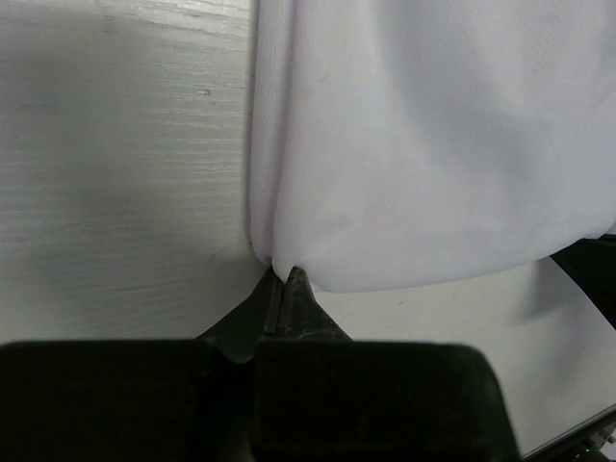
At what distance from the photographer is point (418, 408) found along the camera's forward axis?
30mm

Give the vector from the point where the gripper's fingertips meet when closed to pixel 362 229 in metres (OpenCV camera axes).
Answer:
(0.030, -0.019, 0.002)

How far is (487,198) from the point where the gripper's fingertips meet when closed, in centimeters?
10.2

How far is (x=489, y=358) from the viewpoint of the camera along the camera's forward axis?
0.889ft

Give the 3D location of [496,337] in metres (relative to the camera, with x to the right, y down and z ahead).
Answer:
(0.136, 0.071, 0.261)

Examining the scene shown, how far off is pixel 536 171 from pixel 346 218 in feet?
0.346

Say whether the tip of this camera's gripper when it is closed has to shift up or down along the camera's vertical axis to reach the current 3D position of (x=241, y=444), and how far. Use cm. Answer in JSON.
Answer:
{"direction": "down", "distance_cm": 1.7}

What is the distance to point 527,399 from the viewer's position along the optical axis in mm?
345

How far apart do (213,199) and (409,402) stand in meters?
0.106

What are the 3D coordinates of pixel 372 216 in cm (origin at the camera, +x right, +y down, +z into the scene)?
(2.9, -0.7, 15.2)

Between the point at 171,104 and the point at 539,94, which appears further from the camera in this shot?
the point at 539,94

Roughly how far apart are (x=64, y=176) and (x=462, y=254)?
0.547 feet

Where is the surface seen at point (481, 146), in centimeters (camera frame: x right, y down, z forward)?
(7.8, -3.8, 16.2)

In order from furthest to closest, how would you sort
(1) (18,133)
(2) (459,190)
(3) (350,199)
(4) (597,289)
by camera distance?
(4) (597,289)
(2) (459,190)
(3) (350,199)
(1) (18,133)

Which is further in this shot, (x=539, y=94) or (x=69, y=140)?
(x=539, y=94)

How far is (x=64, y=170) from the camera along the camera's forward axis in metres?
0.103

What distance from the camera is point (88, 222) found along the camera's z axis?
0.365 feet

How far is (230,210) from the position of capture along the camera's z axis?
130mm

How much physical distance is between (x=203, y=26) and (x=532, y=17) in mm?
126

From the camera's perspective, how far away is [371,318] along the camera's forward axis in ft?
0.622

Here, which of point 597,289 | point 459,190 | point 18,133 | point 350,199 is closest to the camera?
point 18,133

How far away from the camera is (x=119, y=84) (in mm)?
100

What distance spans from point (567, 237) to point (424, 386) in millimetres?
231

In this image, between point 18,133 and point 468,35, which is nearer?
point 18,133

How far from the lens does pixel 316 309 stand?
99 mm

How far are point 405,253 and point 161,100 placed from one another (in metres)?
0.115

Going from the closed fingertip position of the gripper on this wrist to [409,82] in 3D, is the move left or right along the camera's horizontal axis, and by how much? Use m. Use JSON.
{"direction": "right", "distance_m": 0.044}
